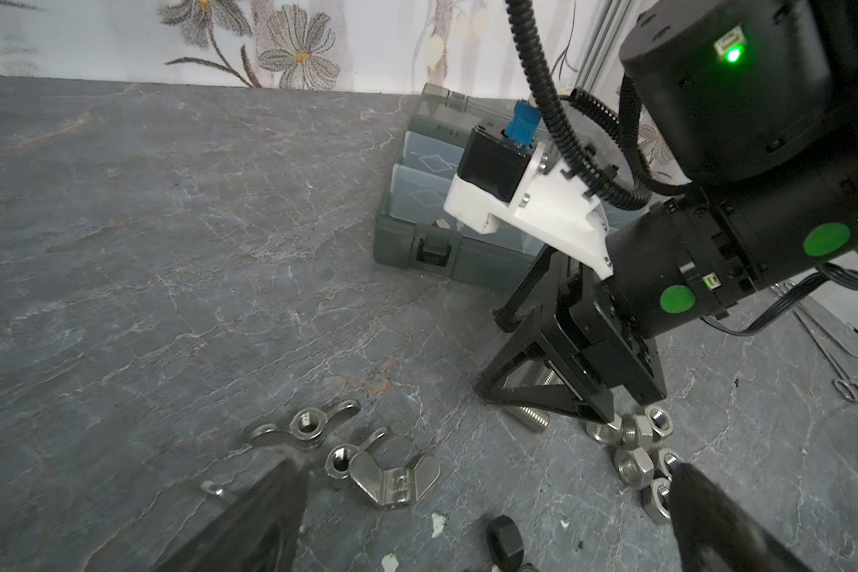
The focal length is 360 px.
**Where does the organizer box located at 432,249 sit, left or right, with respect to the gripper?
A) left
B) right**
A

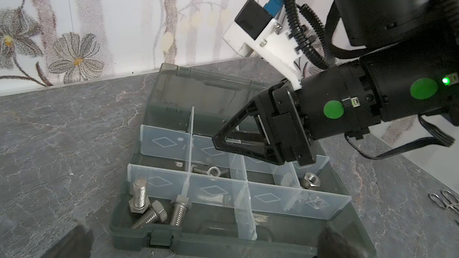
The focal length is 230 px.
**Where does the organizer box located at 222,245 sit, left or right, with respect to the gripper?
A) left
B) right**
B

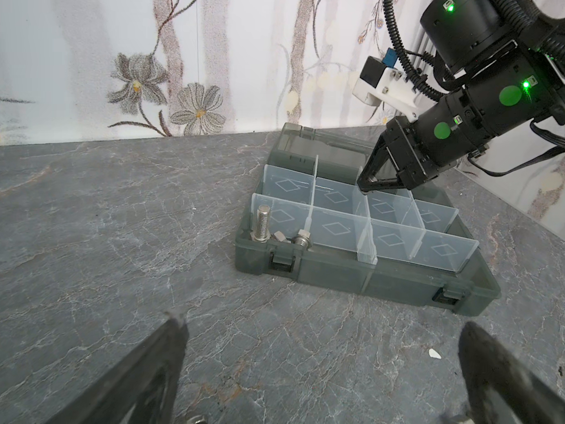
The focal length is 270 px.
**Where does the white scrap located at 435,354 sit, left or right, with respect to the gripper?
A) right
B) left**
A

